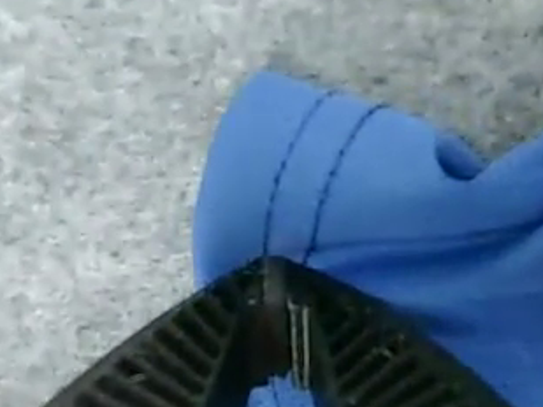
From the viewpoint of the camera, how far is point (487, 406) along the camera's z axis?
0.314ft

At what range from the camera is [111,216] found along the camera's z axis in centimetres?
17.8

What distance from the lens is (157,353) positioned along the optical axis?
106 mm

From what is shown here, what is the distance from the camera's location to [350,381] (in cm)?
10.2
